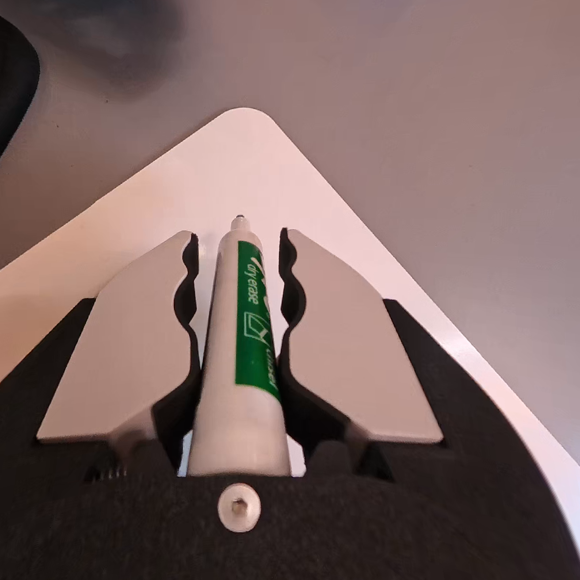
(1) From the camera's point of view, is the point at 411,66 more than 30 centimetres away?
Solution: no
